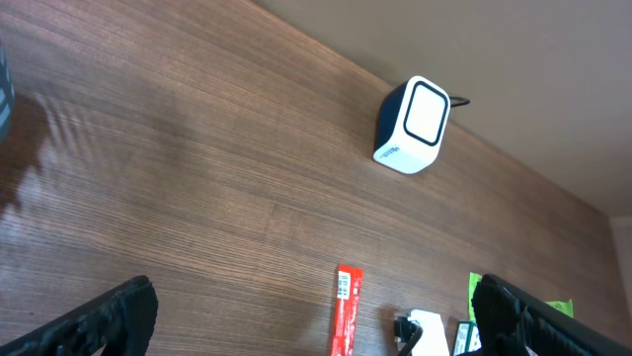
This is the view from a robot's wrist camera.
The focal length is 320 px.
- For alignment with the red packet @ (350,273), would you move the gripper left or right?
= right
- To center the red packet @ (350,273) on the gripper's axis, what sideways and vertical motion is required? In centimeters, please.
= 4.4 right, 22.3 down
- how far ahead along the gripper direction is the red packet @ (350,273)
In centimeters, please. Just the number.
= 25.1
